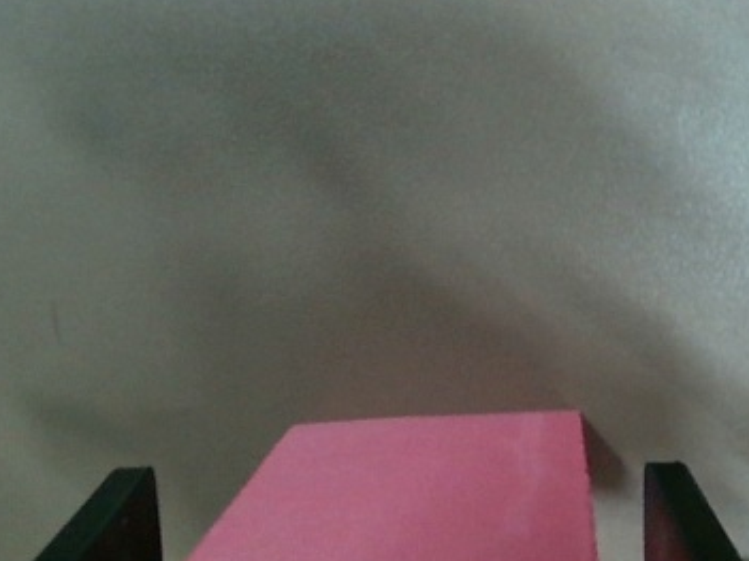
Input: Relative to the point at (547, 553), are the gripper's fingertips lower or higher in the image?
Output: higher
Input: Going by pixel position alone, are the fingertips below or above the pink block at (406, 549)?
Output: above
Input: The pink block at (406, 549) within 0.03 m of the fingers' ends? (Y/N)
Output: N
